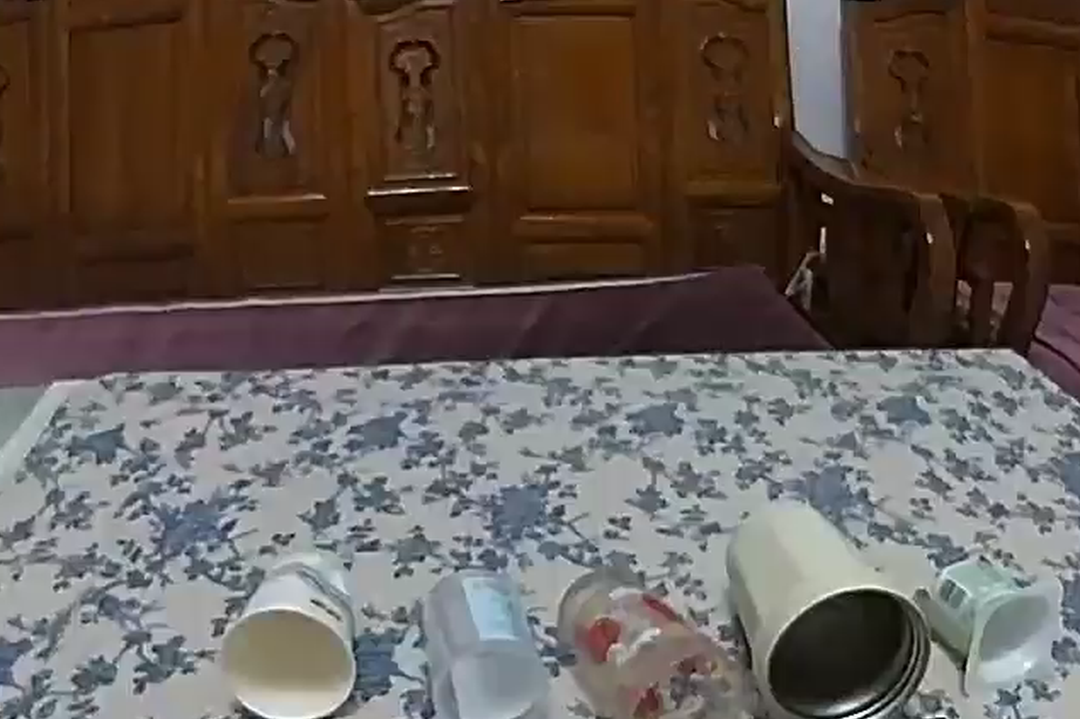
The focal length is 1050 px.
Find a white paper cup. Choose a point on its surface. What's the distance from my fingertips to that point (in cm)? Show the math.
Where the fingertips would meet: at (462, 715), depth: about 13.1 cm
White paper cup: at (291, 641), depth: about 52.5 cm
Forward = object depth - fingertip depth = 52.5 - 13.1 = 39.4 cm
Right of the fingertips: about -8.8 cm
Down from the fingertips: about 6.7 cm
Straight-line distance = sqrt(forward^2 + right^2 + down^2) = sqrt(39.4^2 + (-8.8)^2 + 6.7^2) = 40.9 cm
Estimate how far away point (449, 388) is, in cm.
94.1
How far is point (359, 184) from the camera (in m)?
1.585
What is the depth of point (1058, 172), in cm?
156.2
